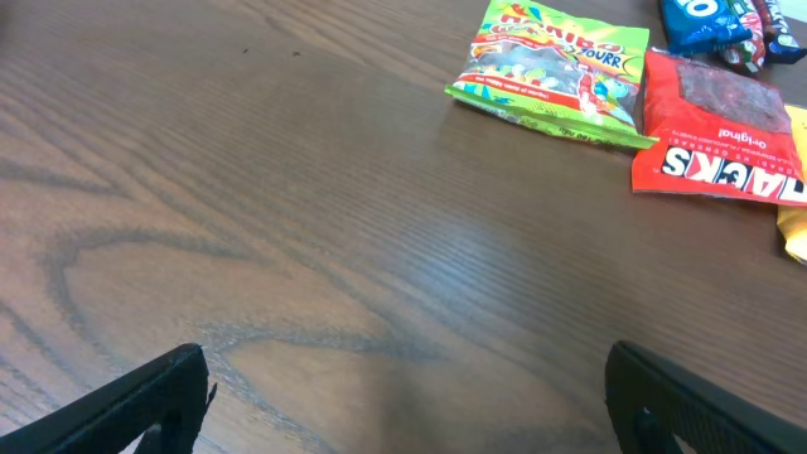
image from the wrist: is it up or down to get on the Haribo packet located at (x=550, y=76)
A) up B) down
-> A
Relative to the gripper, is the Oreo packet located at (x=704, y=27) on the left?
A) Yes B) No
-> B
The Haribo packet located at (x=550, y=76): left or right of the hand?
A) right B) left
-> A
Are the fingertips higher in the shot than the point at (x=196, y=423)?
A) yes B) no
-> A
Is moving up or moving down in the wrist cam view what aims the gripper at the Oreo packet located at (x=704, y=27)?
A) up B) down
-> A
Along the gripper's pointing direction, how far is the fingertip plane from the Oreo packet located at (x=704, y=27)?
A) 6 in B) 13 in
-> B
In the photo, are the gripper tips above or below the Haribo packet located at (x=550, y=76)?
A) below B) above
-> A
